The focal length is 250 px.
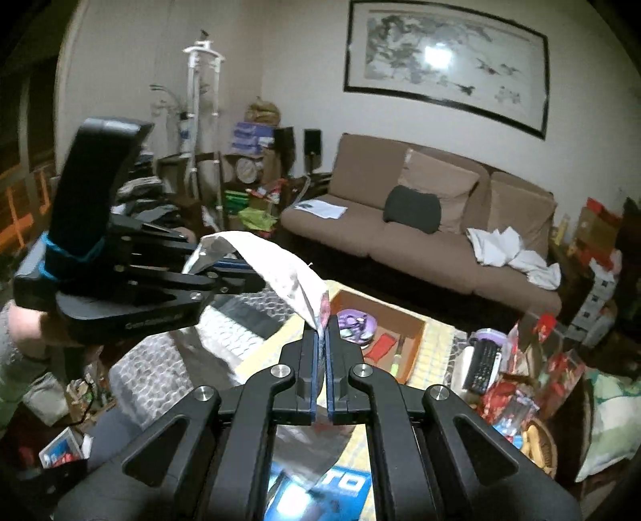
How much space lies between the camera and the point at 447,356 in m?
0.679

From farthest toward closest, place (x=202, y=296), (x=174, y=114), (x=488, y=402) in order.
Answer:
(x=174, y=114) → (x=488, y=402) → (x=202, y=296)

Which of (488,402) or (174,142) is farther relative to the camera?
(174,142)

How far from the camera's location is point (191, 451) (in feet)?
0.131

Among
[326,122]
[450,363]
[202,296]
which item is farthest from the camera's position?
[326,122]

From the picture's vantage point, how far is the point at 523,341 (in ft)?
1.572

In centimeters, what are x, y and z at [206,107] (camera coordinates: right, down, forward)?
(-77.0, -104.6, 135.3)

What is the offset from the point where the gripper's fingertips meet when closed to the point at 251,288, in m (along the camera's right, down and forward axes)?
(-0.050, -0.015, 0.046)

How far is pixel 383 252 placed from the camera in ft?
4.353

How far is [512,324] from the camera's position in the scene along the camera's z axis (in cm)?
109.1

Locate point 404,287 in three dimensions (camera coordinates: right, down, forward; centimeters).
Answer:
(49.5, 16.2, 135.2)

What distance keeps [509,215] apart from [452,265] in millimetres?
678

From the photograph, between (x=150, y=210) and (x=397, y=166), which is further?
(x=397, y=166)

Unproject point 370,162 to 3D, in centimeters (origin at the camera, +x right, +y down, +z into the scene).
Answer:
(39.5, -73.1, 175.3)

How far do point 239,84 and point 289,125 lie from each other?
64.8cm

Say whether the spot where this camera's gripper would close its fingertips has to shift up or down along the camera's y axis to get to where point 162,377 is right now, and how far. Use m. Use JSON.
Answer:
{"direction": "down", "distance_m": 0.307}

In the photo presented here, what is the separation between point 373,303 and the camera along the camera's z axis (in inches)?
30.41

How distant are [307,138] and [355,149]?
0.433 m

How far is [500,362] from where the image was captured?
1.648ft

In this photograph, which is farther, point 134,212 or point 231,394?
point 134,212

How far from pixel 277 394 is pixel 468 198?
1.794 m

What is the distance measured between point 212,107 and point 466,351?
194.2 centimetres

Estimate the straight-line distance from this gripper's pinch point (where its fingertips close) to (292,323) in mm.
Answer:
687

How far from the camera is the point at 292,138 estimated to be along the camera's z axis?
203.6 cm

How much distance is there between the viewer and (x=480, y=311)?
116.6 centimetres

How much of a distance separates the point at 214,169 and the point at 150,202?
0.554 metres

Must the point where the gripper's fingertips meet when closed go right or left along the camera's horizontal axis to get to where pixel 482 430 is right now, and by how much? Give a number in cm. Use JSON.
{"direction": "right", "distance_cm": 4.1}
